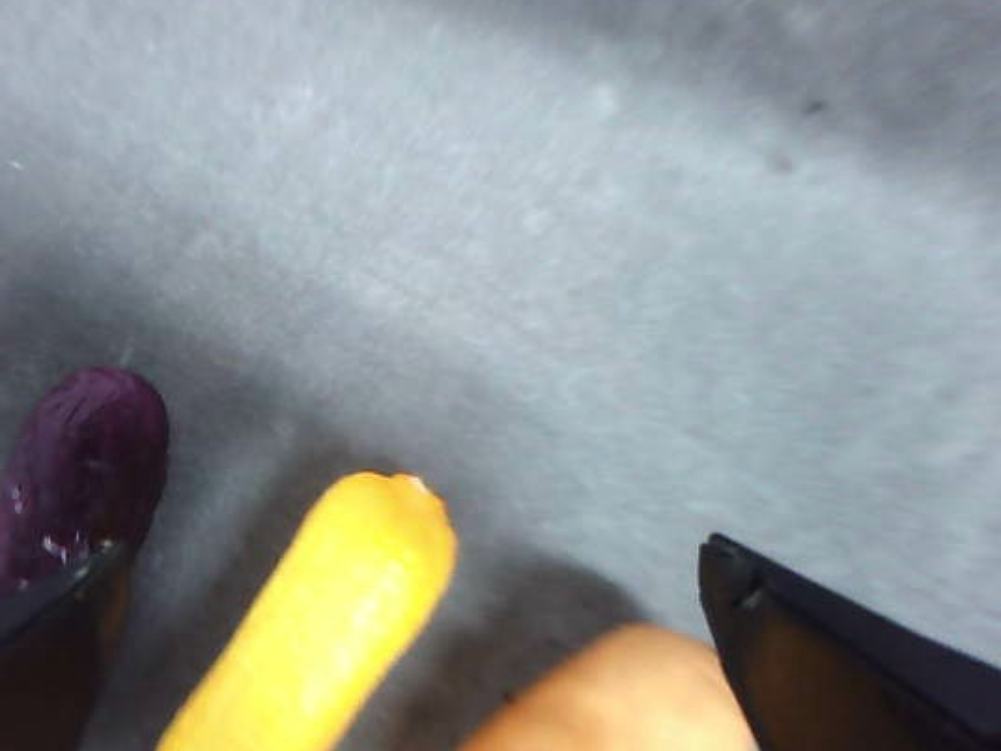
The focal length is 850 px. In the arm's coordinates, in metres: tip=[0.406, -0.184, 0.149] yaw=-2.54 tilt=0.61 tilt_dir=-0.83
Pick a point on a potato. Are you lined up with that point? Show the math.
Potato: at (598, 738)
Spot straight below the gripper: (462, 587)
Gap right in the picture ≈ 0.020 m
Gap up in the picture ≈ -0.015 m
Picture right, in the arm's axes = (cos(yaw), sin(yaw)) = (cos(-2.54), sin(-2.54)) = (-0.824, -0.566)
Picture up, in the arm's axes = (-sin(yaw), cos(yaw)) = (0.566, -0.824)
Move = gap right * picture right + gap up * picture up = 0.020 * (-0.824, -0.566) + (-0.015) * (0.566, -0.824) = (-0.025, 0.001) m
Goal = tip + move = (0.406, -0.184) + (-0.025, 0.001) = (0.381, -0.183) m
Length of the move = sqrt((-0.025)^2 + 0.001^2) = 0.025 m
Lined up (within 0.02 m)? 0.025 >= 0.02, so no
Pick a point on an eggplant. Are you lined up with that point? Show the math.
Eggplant: at (79, 479)
Spot straight below the gripper: (462, 587)
Gap right in the picture ≈ -0.105 m
Gap up in the picture ≈ 0.029 m
Picture right, in the arm's axes = (cos(yaw), sin(yaw)) = (cos(-2.54), sin(-2.54)) = (-0.824, -0.566)
Picture up, in the arm's axes = (-sin(yaw), cos(yaw)) = (0.566, -0.824)
Move = gap right * picture right + gap up * picture up = -0.105 * (-0.824, -0.566) + 0.029 * (0.566, -0.824) = (0.103, 0.036) m
Goal = tip + move = (0.406, -0.184) + (0.103, 0.036) = (0.509, -0.148) m
Length of the move = sqrt(0.103^2 + 0.036^2) = 0.109 m
Lined up (within 0.02 m)? 0.109 >= 0.02, so no
